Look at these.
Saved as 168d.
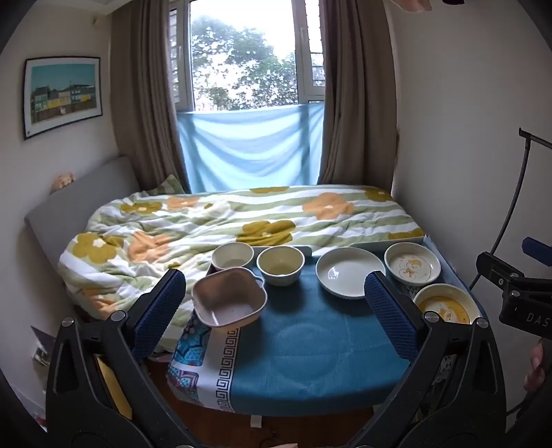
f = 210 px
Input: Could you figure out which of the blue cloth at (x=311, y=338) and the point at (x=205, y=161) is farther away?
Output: the point at (x=205, y=161)
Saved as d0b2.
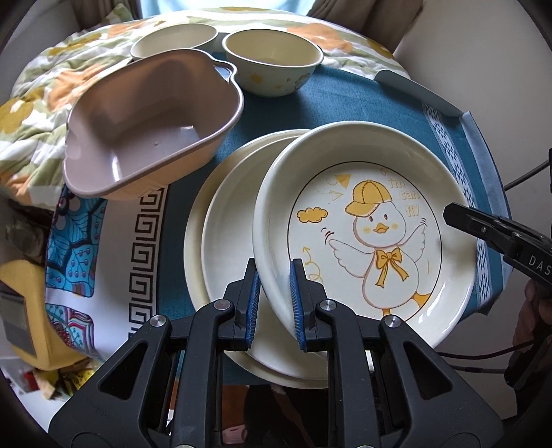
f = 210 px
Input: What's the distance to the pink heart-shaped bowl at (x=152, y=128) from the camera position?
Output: roughly 0.19m
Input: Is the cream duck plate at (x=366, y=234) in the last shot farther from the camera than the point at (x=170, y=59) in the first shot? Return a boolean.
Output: false
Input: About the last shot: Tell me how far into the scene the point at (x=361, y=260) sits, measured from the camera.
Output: roughly 0.13m
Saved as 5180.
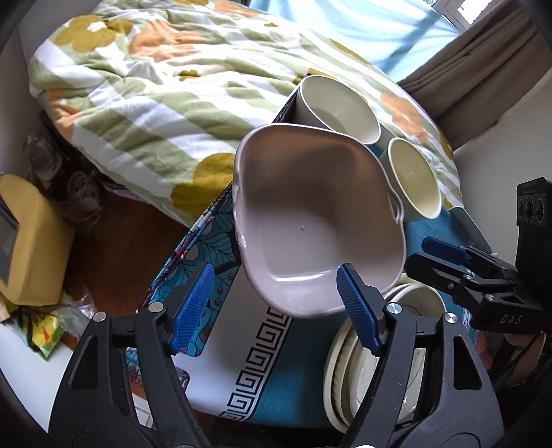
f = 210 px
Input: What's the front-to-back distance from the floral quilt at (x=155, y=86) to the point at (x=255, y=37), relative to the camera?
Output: roughly 0.20m
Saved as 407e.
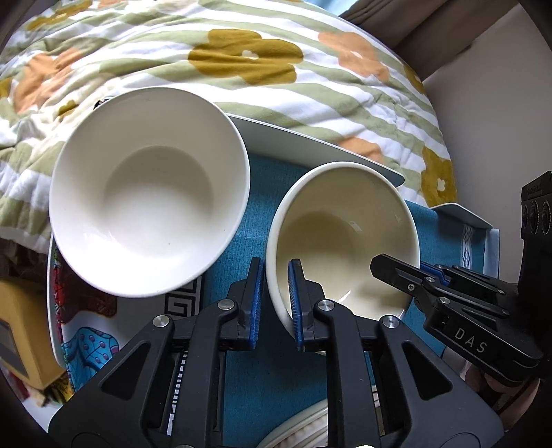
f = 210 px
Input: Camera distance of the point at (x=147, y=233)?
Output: roughly 0.13m
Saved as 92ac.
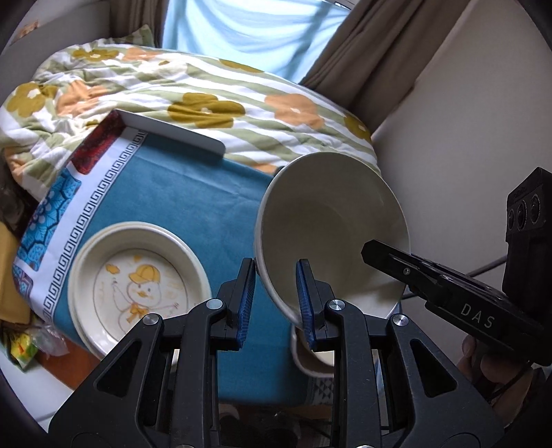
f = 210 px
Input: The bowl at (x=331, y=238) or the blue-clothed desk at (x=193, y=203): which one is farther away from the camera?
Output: the blue-clothed desk
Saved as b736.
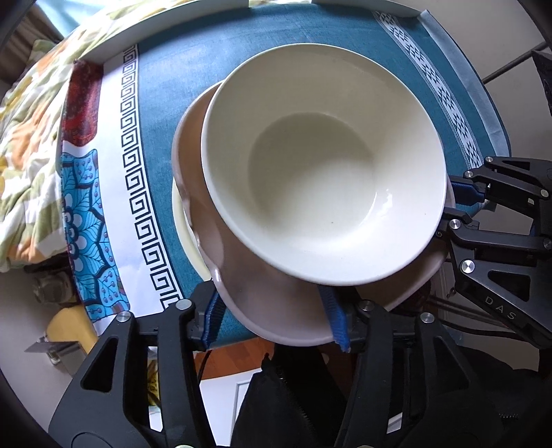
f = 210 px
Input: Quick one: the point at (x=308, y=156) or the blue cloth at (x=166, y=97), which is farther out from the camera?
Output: the blue cloth at (x=166, y=97)
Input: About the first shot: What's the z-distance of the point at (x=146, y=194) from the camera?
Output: roughly 1.60m
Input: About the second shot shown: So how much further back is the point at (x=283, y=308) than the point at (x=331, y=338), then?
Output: roughly 0.03m
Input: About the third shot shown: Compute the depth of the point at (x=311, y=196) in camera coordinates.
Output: roughly 0.24m
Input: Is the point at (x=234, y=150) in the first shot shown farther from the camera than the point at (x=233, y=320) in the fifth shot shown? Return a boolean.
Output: true
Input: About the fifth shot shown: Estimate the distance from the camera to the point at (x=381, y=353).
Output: roughly 0.06m
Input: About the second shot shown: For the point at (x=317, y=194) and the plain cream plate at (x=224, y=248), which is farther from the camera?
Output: the point at (x=317, y=194)
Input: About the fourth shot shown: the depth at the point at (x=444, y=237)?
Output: roughly 0.25m
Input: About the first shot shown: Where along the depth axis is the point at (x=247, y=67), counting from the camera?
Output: roughly 1.41m
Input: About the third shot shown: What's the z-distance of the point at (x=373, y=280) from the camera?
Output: roughly 0.18m
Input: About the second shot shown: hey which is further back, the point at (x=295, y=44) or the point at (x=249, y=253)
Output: the point at (x=295, y=44)
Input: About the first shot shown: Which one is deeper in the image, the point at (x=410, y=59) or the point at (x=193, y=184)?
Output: the point at (x=193, y=184)
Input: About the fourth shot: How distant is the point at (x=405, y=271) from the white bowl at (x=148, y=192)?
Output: roughly 0.19m
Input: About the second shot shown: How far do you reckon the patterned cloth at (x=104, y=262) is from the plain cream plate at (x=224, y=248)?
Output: roughly 0.12m
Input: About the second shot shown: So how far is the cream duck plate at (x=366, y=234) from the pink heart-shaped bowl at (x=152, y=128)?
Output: roughly 0.24m
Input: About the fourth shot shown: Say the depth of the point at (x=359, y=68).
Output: roughly 0.57m
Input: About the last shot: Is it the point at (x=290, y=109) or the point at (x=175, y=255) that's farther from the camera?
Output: the point at (x=175, y=255)
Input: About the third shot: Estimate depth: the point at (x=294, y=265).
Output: roughly 0.20m
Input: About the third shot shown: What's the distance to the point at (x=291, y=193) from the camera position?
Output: roughly 0.23m
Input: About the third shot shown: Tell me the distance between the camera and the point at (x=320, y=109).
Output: roughly 0.27m
